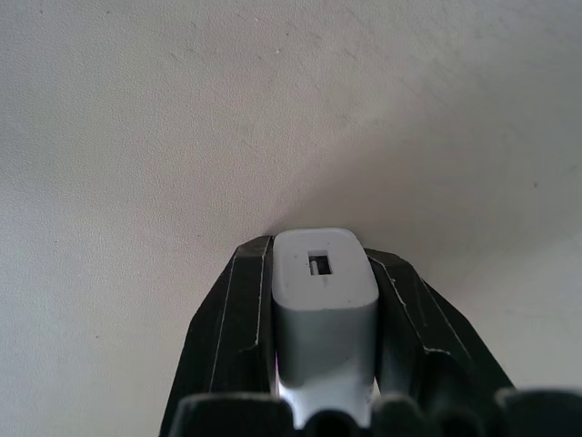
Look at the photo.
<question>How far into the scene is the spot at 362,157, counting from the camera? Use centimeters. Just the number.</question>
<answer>9</answer>
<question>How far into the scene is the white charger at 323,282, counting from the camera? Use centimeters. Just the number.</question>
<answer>8</answer>
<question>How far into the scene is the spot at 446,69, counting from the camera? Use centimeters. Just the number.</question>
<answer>8</answer>
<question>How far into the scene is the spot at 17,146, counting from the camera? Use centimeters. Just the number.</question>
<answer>9</answer>
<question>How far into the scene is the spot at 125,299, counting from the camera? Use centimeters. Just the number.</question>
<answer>12</answer>
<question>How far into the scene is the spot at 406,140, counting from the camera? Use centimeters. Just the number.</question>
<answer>9</answer>
